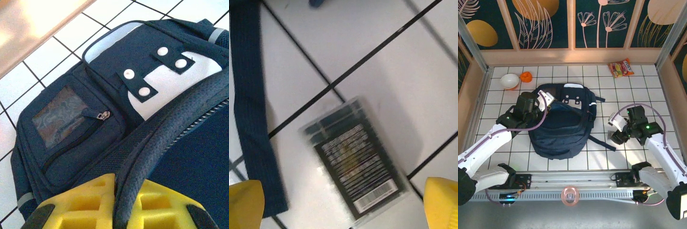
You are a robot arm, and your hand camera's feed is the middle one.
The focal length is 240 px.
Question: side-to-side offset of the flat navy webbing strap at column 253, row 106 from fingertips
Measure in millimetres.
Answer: Best guess: 68 millimetres left.

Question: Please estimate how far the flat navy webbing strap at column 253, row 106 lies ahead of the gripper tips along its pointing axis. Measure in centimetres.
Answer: The flat navy webbing strap at column 253, row 106: 9.7 centimetres.

